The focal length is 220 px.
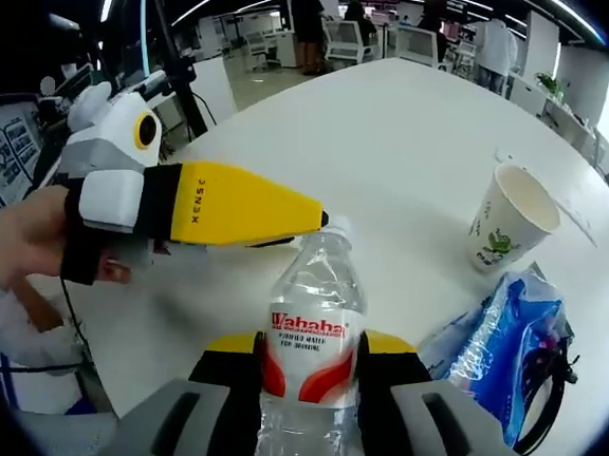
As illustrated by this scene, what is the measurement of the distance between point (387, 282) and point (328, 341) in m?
0.096

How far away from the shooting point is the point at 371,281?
0.164 meters

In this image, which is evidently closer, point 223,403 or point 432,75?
point 223,403

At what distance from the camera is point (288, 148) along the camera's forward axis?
28.3cm

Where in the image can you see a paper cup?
(510, 228)

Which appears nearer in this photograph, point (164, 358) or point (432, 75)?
point (164, 358)

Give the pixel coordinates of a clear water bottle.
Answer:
(310,333)

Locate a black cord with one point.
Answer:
(554,397)

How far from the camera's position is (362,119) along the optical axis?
0.316m

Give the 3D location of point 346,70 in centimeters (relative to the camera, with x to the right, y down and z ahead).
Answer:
(12.0, -46.6, 52.8)

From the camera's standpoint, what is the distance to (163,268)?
0.631 feet

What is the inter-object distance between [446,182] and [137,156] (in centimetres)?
29.5

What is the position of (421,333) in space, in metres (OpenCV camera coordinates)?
(0.085, 0.076, 0.133)

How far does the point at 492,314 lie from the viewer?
104 millimetres

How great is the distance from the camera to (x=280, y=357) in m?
0.083

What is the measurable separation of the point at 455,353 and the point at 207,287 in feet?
0.645

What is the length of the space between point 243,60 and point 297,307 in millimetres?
5153

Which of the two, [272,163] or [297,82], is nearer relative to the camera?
[272,163]

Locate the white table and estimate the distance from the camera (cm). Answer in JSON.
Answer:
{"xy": [405, 115], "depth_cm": 32.2}

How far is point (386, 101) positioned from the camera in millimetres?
361

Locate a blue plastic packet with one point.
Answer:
(504, 352)

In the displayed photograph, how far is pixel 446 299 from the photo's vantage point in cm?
14.4
